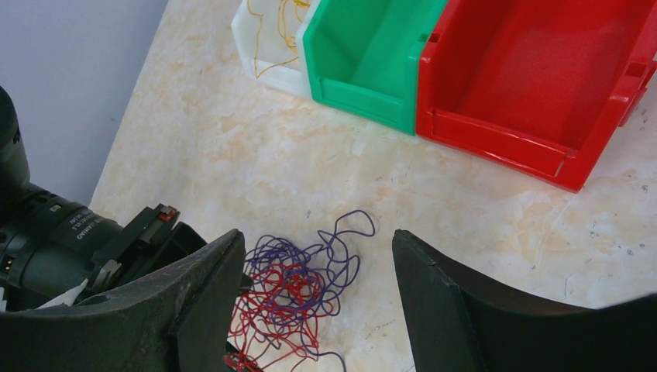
> please estimate depth for point (109, 191)
Tell me briefly.
Depth: 610 millimetres.
> Report the depth value at point (159, 172). Tell me briefly.
530 millimetres or so.
> I need to know if point (328, 226) is closer than 100 millimetres to the camera.
No
> Need depth of point (151, 147) from the camera. Tell me briefly.
Somewhere near 564 millimetres.
> I want to know how far point (599, 191) is from the camera. Answer in a sentence.
I'd say 226 millimetres.
> For this image, determine the depth of point (381, 70). Tell me briefly.
Approximately 342 millimetres.
> How far away does point (601, 74) sit from the point where this was shot? Tell me briefly.
Looks like 239 millimetres.
